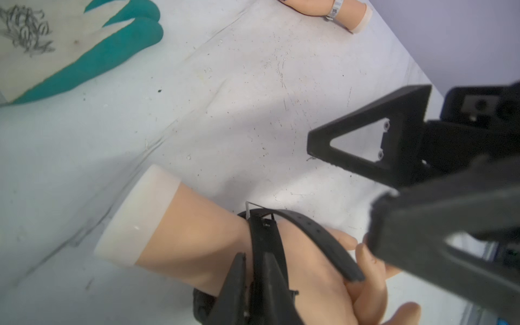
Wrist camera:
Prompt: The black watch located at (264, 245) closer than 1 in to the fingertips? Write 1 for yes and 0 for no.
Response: 1

